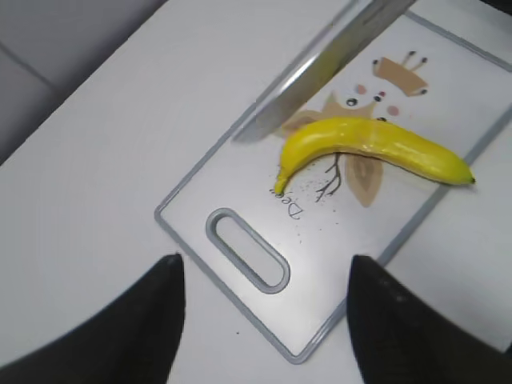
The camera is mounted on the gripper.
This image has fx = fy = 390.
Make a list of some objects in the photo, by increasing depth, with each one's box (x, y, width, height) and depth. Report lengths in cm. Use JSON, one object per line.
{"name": "yellow banana", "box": [274, 118, 201, 76], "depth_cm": 37.1}
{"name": "white cutting board", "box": [157, 16, 355, 346], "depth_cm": 41.1}

